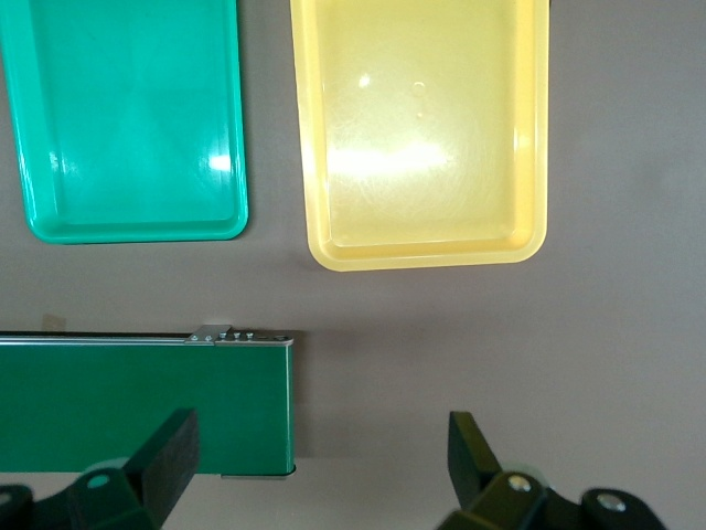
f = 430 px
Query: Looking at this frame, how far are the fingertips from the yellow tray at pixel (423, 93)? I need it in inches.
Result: ~16.1 in
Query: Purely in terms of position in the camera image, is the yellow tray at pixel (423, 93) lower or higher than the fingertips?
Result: higher
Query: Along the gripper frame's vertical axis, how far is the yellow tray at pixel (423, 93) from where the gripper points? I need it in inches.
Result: up 8.5 in
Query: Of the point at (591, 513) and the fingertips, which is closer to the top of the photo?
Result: the fingertips
